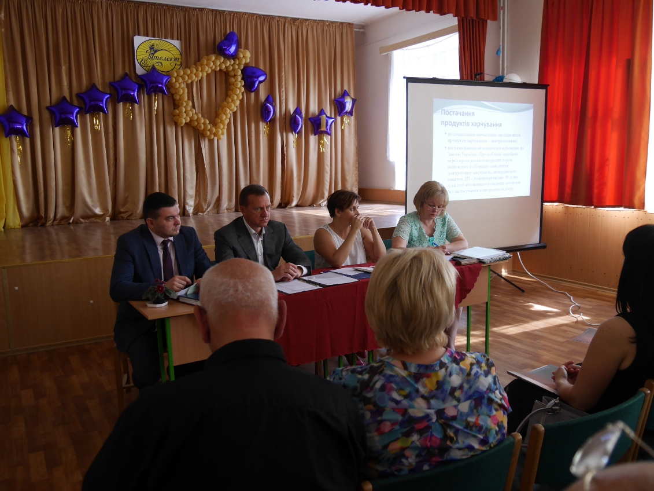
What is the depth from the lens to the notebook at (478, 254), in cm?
390.8
